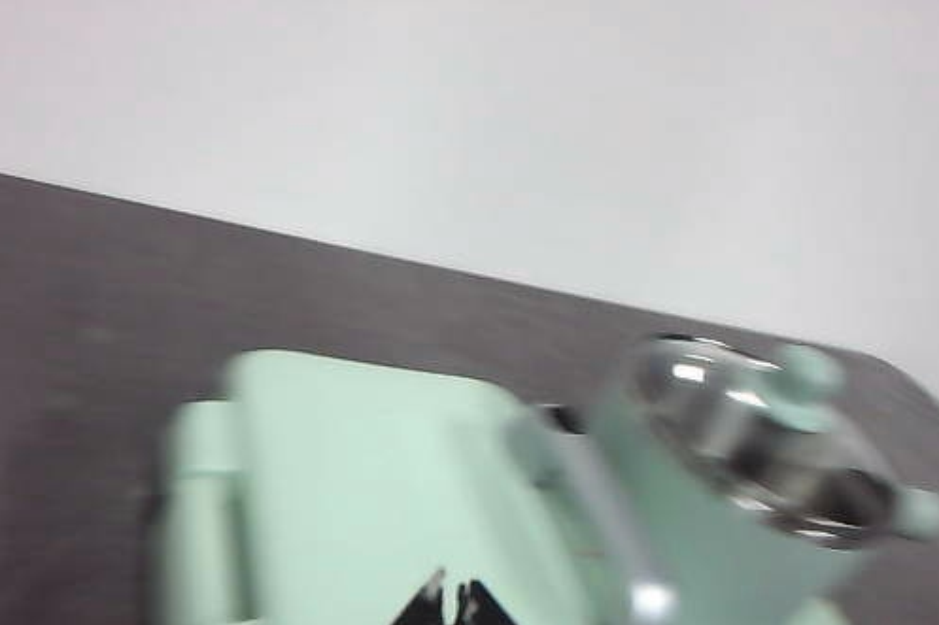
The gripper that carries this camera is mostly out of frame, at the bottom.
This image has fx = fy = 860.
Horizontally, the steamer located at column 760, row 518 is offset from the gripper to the right.
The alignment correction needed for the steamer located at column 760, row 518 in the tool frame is 0.14 metres to the right and 0.11 metres down.
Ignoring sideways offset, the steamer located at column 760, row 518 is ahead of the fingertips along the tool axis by 0.24 metres.
